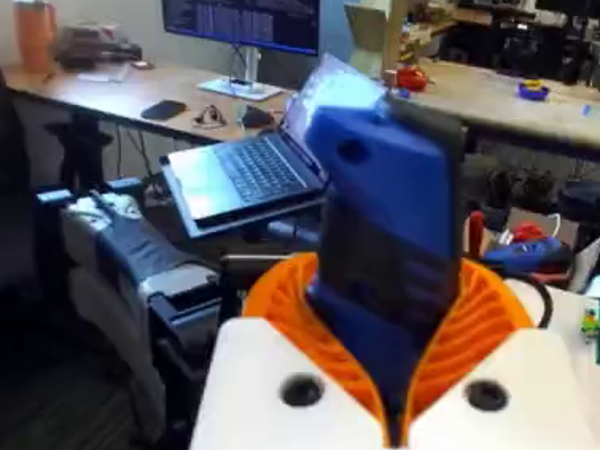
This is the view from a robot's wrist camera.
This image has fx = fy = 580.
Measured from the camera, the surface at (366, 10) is 2165 mm away.
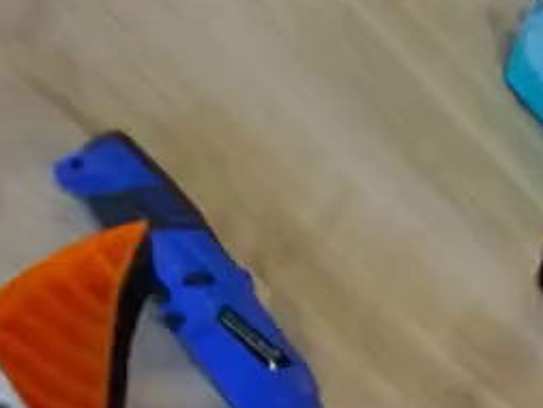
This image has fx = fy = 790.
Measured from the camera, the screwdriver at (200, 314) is 422 mm away.
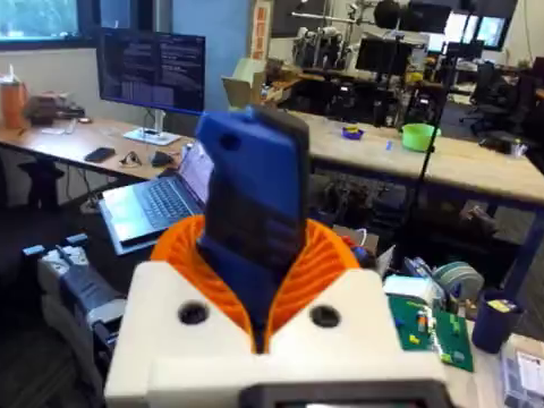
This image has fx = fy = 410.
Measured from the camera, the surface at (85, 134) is 1995 mm away.
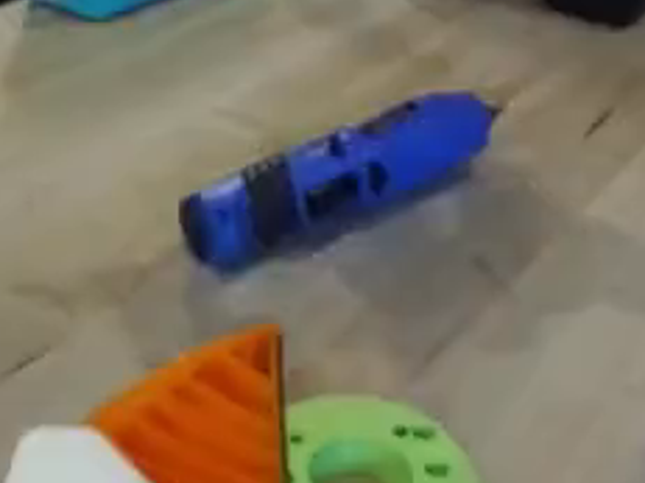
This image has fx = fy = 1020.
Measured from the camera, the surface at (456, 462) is 381 mm away.
